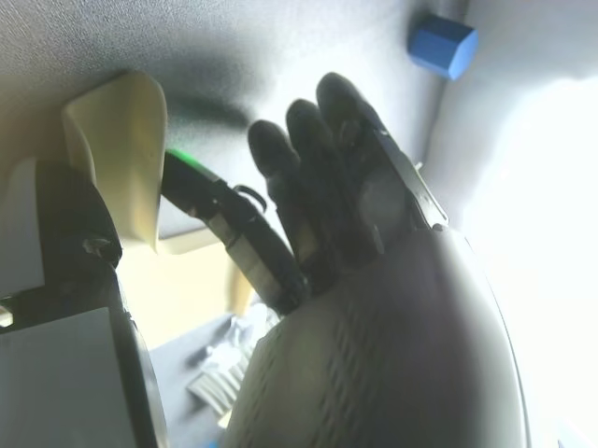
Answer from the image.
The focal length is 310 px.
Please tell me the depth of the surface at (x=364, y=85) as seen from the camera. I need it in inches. Depth: 8in.
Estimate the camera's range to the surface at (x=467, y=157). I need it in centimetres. It's 33cm away.
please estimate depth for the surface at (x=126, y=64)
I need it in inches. Estimated at 4in.
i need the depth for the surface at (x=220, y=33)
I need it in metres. 0.13m.
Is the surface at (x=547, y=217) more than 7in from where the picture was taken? yes
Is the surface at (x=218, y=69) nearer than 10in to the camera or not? yes
